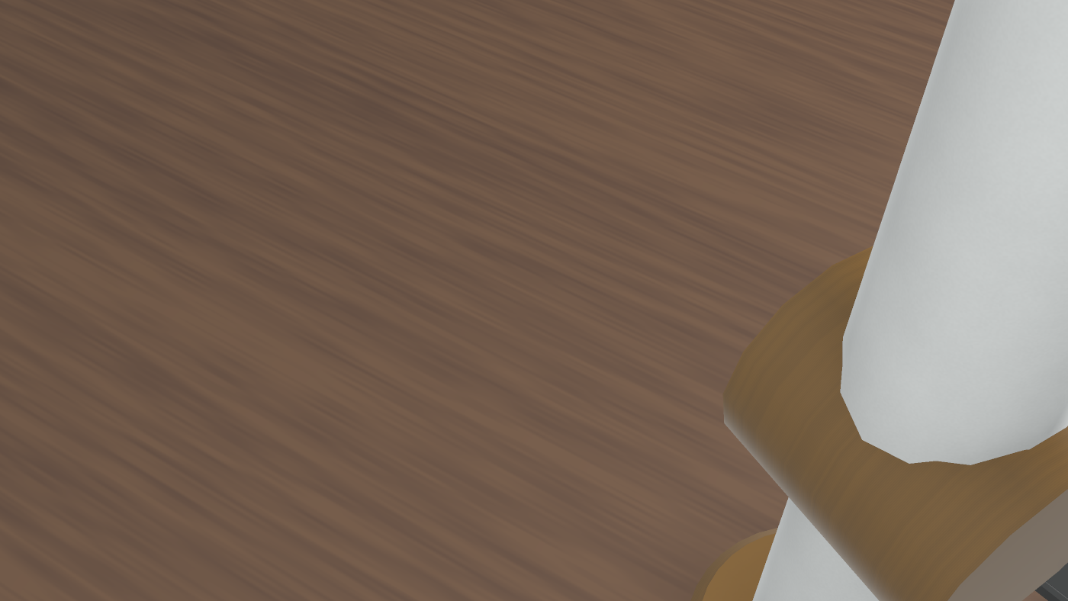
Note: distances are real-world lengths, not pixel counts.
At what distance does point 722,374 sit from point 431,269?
146mm

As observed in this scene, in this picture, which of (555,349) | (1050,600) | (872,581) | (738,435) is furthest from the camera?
(555,349)

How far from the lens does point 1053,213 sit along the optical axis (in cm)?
23.4

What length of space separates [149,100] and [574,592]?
0.365m

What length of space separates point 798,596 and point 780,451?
6.6 centimetres

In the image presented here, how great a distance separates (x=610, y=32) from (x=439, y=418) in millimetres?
291

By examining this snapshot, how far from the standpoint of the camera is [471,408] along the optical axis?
53.6cm

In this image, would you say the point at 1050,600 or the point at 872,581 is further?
the point at 1050,600

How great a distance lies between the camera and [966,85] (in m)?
0.235

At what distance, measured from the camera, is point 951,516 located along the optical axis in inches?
11.57

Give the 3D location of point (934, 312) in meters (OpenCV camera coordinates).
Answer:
(0.087, 0.003, 0.268)

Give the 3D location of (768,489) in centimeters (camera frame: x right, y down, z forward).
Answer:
(9.8, 7.9, 51.3)

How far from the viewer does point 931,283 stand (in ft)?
0.866

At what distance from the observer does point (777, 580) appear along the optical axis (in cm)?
38.6

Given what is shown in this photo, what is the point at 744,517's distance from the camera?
50.4 cm

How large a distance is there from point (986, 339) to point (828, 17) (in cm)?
51.0

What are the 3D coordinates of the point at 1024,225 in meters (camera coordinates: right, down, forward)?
(0.095, -0.015, 0.239)

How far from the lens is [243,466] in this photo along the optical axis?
0.512 meters

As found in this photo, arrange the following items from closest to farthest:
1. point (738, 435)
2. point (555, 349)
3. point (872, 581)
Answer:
1. point (872, 581)
2. point (738, 435)
3. point (555, 349)

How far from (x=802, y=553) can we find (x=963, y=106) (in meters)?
0.169

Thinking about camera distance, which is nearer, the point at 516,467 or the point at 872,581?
the point at 872,581

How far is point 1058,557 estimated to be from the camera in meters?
0.333

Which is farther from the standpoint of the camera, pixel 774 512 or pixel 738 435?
pixel 774 512
